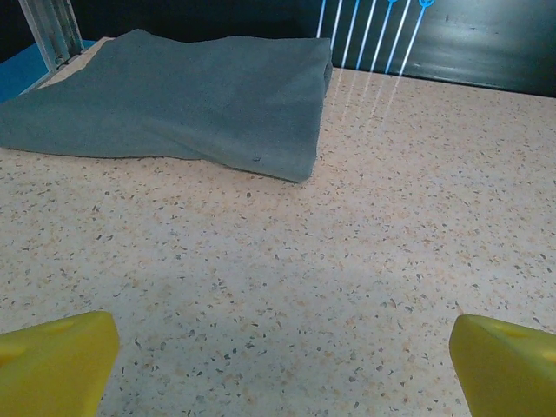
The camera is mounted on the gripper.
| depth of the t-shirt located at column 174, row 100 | 0.25 m |
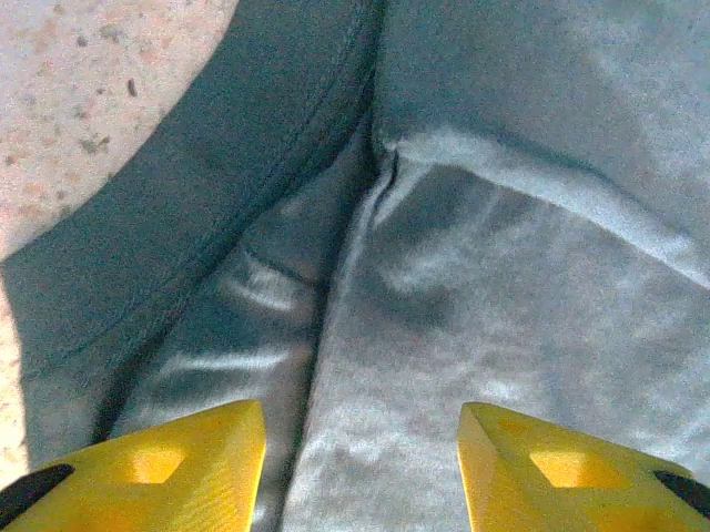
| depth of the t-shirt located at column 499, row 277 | 0.12 m |
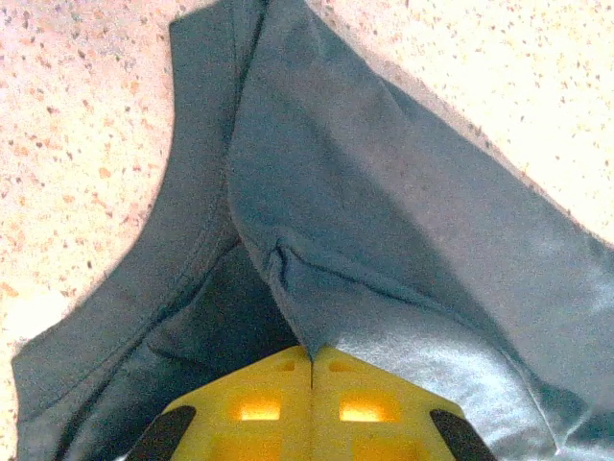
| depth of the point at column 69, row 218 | 0.15 m |
